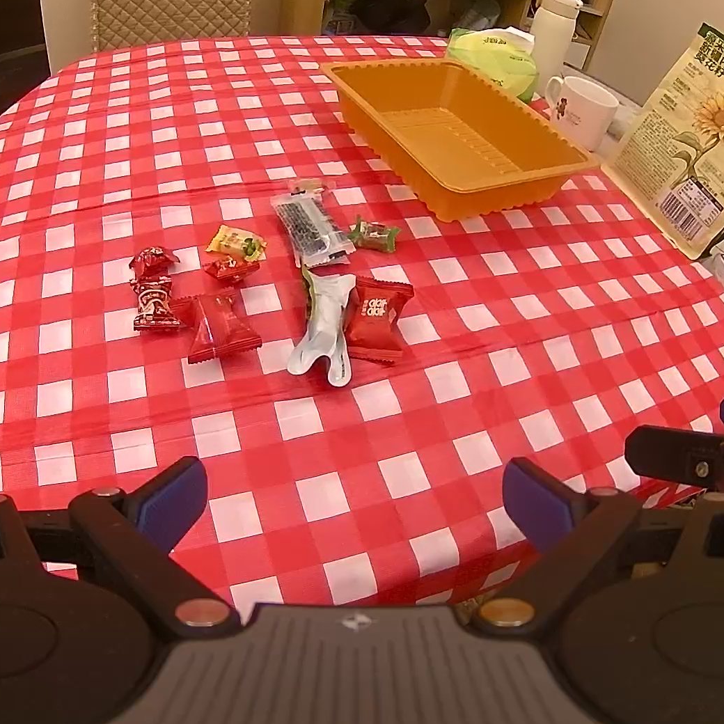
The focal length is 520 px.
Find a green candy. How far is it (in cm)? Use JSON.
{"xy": [375, 235], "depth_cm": 44.9}
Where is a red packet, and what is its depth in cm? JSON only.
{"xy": [379, 319], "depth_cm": 37.4}
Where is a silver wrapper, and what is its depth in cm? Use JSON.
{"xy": [324, 333], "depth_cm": 36.0}
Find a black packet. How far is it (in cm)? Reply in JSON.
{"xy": [310, 228], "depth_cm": 42.9}
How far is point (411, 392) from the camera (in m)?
0.363
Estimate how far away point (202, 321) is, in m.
0.341
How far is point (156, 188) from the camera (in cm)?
47.2
